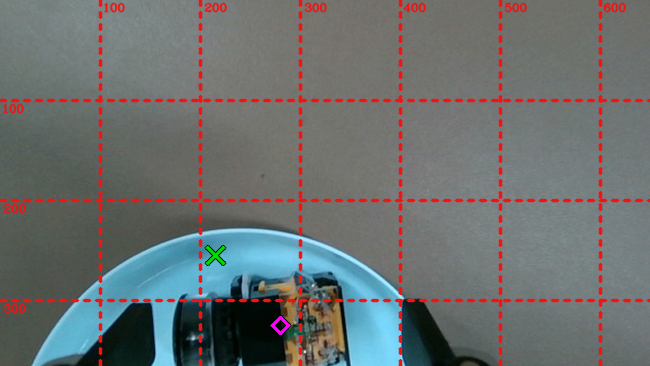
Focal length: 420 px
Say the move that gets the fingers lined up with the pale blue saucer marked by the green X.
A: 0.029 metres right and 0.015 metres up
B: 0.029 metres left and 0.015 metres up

B

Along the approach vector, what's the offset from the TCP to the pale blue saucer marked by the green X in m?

0.021 metres

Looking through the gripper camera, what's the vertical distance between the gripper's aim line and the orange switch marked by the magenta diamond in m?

0.006 metres down

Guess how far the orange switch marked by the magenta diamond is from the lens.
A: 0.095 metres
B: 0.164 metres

B

